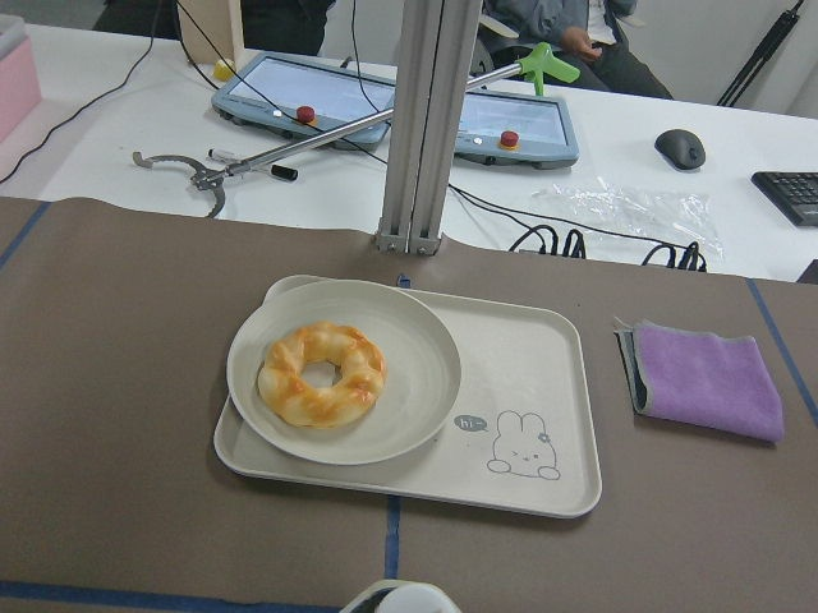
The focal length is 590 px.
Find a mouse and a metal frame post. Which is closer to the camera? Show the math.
Mouse: pixel (679, 148), depth ≈ 101.0 cm
Metal frame post: pixel (423, 128), depth ≈ 56.3 cm
Depths: 56.3 < 101.0
Closer: metal frame post
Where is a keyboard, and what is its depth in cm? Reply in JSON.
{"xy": [790, 194], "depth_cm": 96.4}
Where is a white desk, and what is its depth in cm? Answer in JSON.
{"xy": [115, 192], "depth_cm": 80.0}
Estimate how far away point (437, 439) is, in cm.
49.3
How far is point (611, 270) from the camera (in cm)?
66.0
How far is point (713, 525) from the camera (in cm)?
47.5
